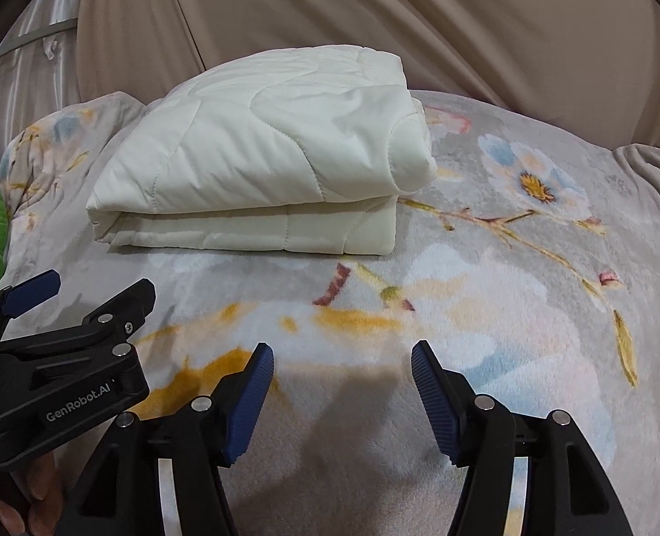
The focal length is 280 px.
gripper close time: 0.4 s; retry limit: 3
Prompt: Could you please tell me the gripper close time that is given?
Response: 0.4 s

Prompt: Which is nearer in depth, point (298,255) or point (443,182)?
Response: point (298,255)

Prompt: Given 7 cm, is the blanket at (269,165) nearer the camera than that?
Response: Nope.

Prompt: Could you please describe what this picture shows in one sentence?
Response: A folded, cream-coloured quilted item rests on a grey floral cover in front of a brown cloth, with black gripper jaws in the foreground.

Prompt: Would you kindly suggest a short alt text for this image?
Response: Black gripper jaws in front of a neatly folded pale quilt on a soft printed cover.

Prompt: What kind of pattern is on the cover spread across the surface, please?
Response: A floral pattern

